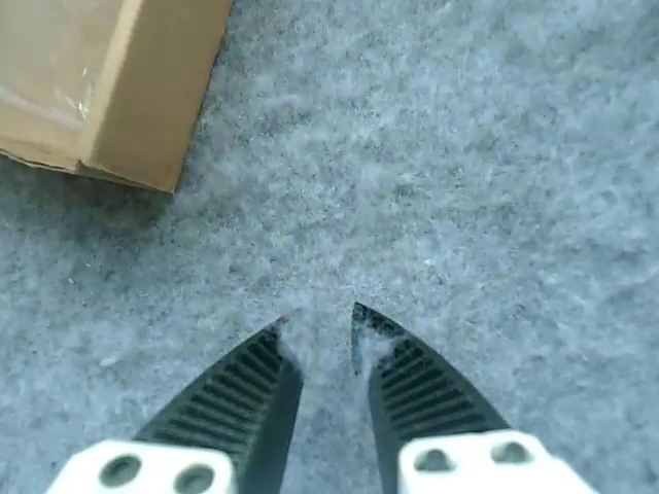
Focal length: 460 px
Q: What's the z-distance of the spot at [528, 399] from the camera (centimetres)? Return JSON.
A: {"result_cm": 12.4}
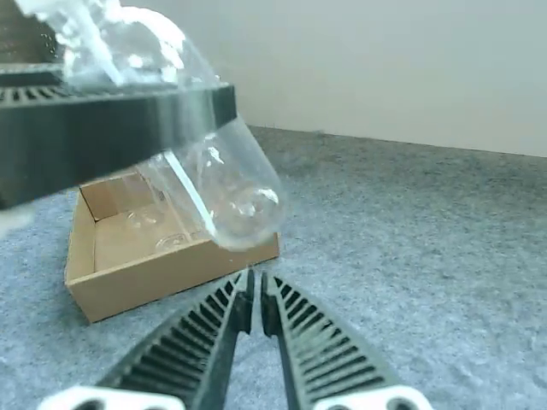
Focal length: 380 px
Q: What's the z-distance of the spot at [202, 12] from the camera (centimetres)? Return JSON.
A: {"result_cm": 49.2}
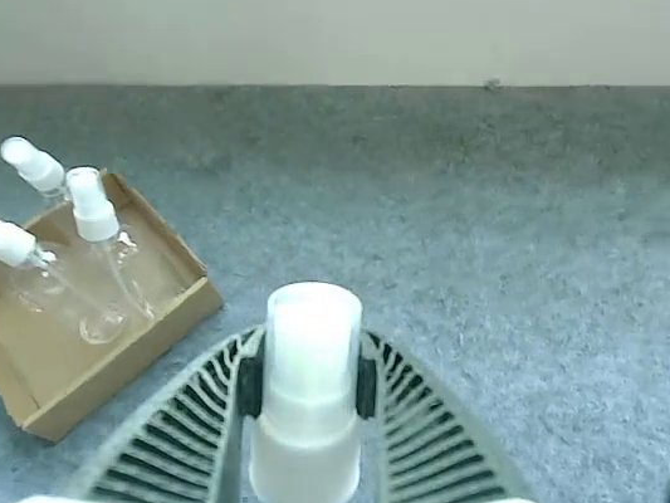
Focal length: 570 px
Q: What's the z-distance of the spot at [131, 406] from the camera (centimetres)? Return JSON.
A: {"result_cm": 40.5}
